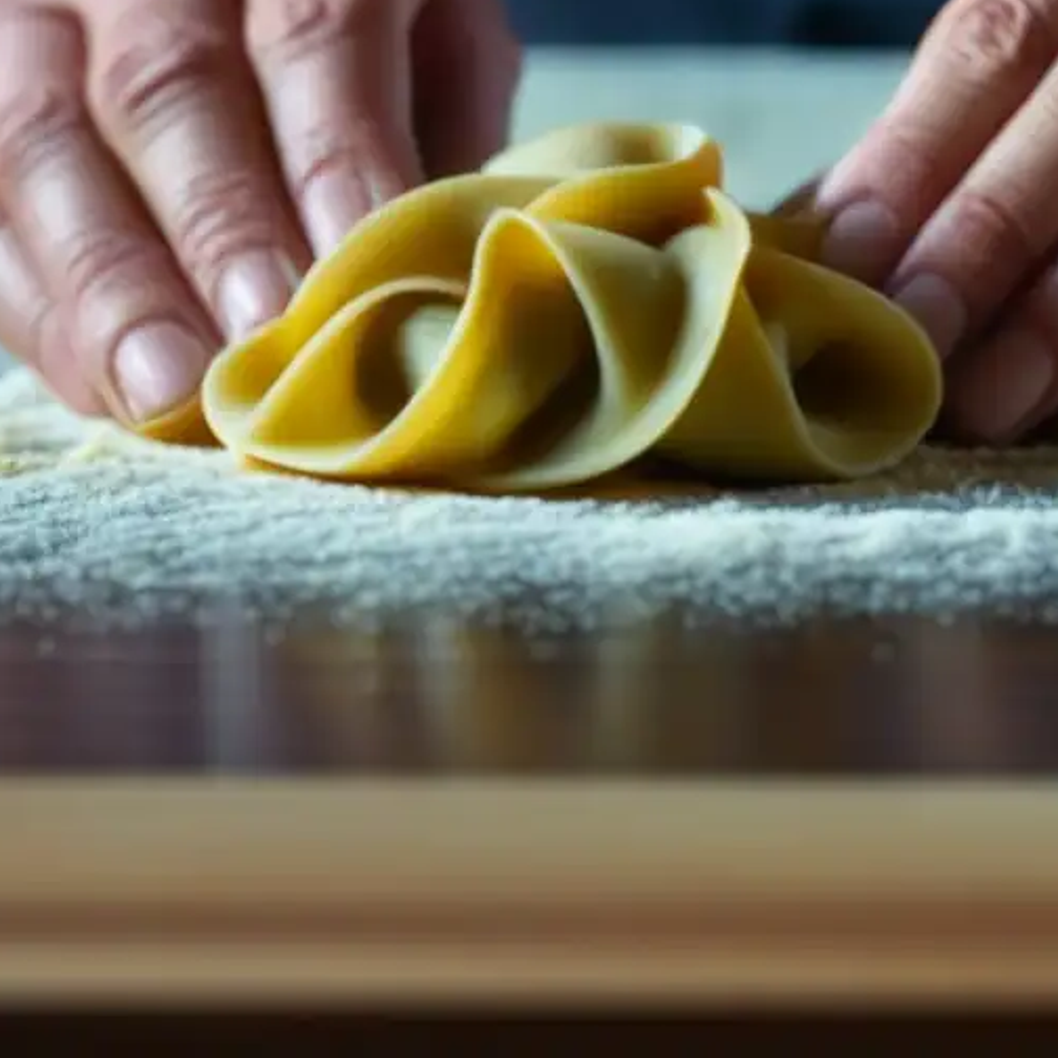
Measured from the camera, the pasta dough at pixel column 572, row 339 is 695 millimeters away.
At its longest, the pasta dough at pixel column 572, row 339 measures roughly 130 millimeters.
